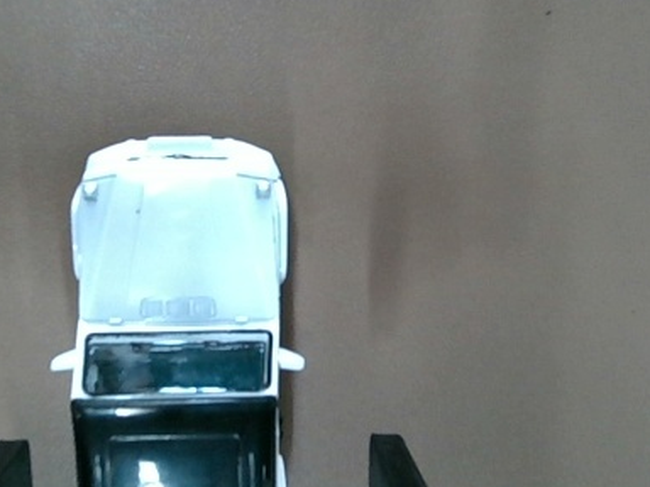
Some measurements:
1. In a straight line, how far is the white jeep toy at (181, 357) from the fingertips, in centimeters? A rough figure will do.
4cm
